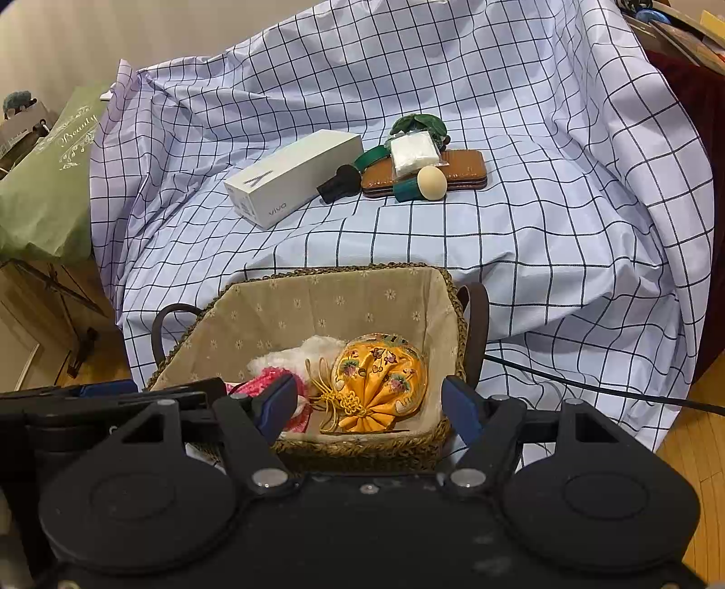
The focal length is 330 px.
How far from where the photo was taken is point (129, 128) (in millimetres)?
444

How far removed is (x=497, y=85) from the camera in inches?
18.15

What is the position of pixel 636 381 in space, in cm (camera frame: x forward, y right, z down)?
(28.4, 29.4, 9.2)

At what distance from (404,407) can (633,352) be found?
26.8 centimetres

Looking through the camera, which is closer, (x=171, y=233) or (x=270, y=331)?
(x=270, y=331)

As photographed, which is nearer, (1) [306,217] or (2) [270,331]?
(2) [270,331]

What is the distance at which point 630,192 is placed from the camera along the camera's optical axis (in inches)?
10.84

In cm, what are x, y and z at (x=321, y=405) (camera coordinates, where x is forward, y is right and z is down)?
(27.8, -4.2, 9.1)

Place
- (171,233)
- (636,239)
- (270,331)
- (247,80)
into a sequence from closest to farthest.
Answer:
(636,239) → (270,331) → (171,233) → (247,80)

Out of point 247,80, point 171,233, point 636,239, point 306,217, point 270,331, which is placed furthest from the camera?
point 247,80

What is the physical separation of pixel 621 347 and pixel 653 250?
0.114 m

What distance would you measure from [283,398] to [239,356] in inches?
9.33

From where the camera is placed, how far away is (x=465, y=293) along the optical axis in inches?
9.76

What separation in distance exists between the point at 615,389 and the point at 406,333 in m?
0.244

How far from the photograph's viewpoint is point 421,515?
4.7 centimetres

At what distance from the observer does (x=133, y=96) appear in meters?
0.489

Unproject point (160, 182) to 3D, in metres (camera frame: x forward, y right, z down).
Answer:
(0.518, -0.393, -0.215)

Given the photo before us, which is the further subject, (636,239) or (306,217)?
(306,217)

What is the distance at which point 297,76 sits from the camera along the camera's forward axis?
20.52 inches

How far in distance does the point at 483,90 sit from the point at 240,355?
540 millimetres

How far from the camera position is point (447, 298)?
0.262 metres

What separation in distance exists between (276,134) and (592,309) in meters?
0.606

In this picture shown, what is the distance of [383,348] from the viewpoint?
272 mm
